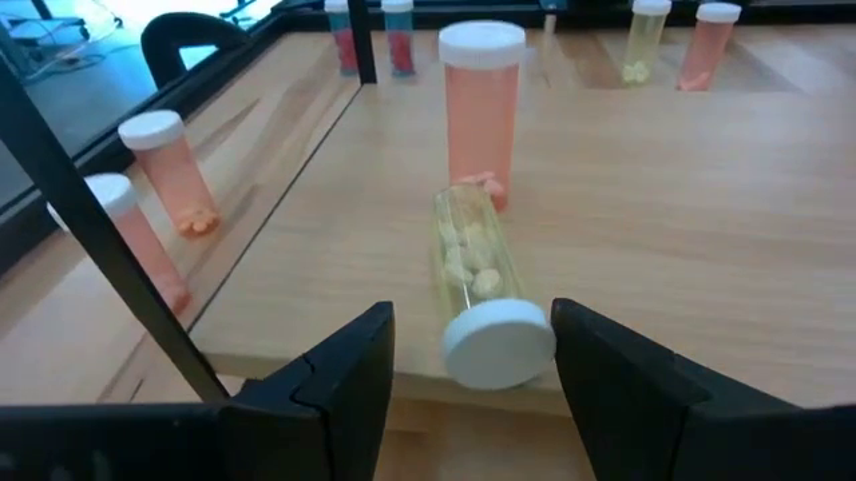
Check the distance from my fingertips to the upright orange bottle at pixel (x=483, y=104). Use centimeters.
It measures 6.8cm.
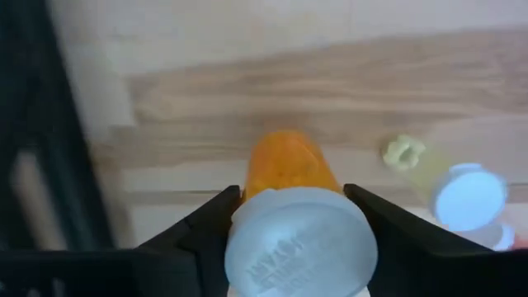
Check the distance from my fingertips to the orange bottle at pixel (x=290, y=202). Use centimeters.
It measures 4.3cm.
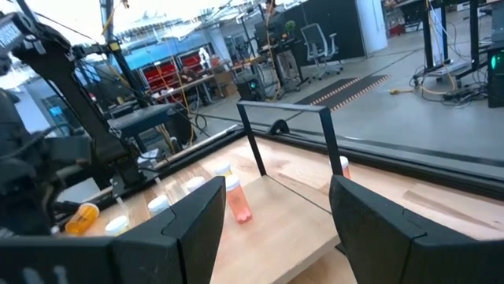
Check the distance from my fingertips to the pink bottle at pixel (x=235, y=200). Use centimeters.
It measures 25.1cm.
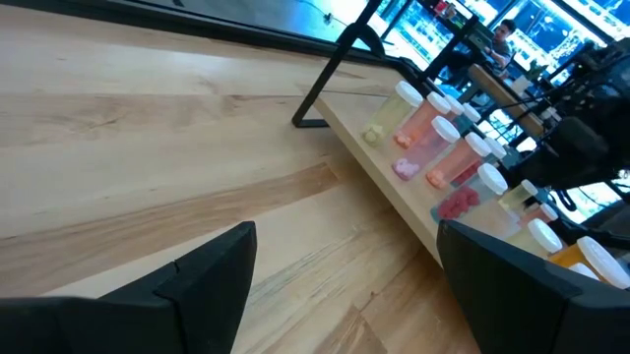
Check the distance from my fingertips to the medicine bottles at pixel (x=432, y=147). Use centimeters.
It measures 19.8cm.
